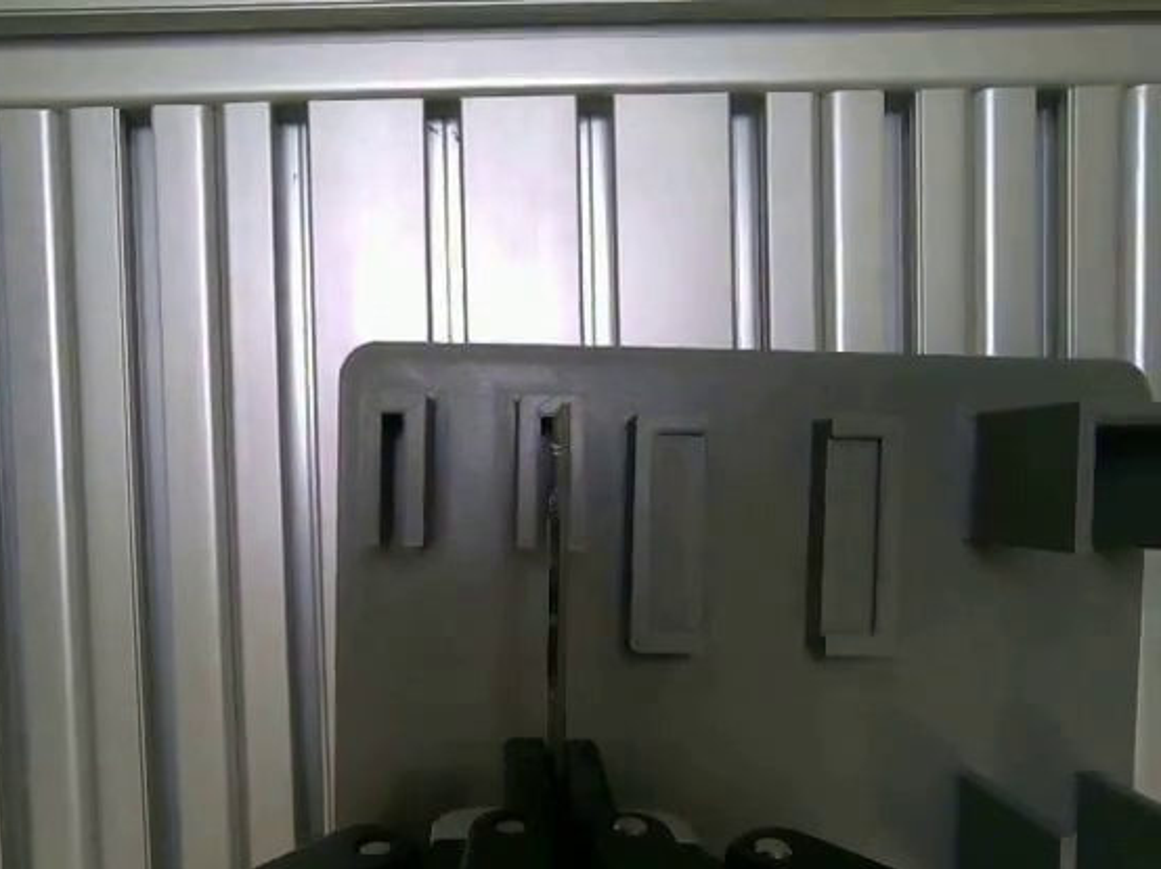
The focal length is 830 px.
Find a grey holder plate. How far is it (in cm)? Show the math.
Pixel: (799, 650)
Edge pixels: (338, 600), (1138, 623)
Apparent size = √((1138 − 338)² + (623 − 600)²) = 800 px
Physical size ≈ 20.8 cm
Depth = focal length × physical size / apparent size = 830 × 20.8 / 800 = 21.6 cm
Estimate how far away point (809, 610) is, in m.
0.21
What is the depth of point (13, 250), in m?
0.21
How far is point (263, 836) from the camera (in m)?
0.22
